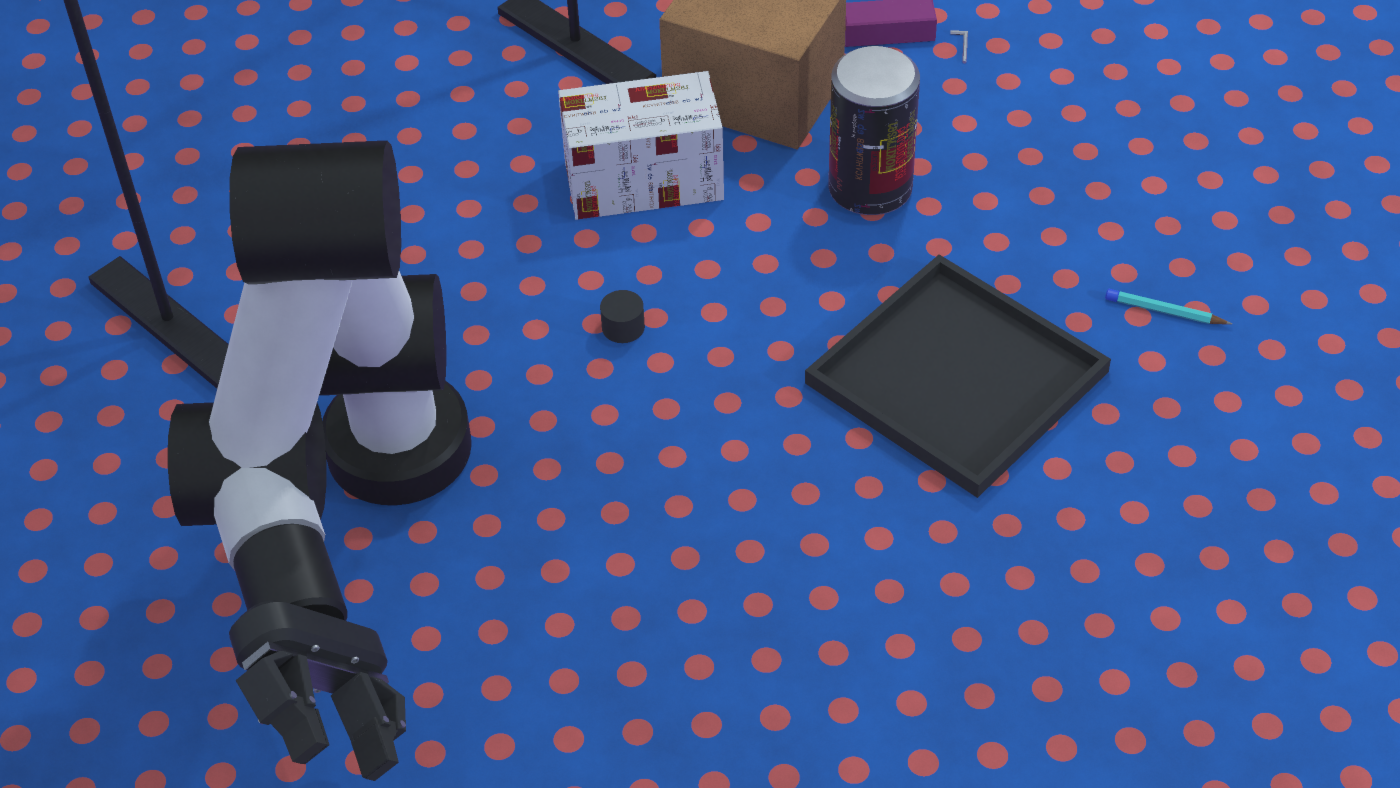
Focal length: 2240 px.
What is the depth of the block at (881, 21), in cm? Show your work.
Real size ≈ 7.6 cm
Edge pixels: (845, 24), (936, 18)
Size in pixels = √((936 − 845)² + (24 − 18)²) = 91 px
Depth = focal length × real size / size in pixels = 2240 × 7.6 / 91 = 187.1 cm
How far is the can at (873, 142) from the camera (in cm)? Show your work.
Real size ≈ 13.2 cm
Edge pixels: (871, 214), (876, 46)
Size in pixels = √((876 − 871)² + (214 − 46)²) = 168 px
Depth = focal length × real size / size in pixels = 2240 × 13.2 / 168 = 176.0 cm
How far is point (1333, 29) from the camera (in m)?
1.87
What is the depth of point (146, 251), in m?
1.61
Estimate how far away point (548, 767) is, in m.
1.43
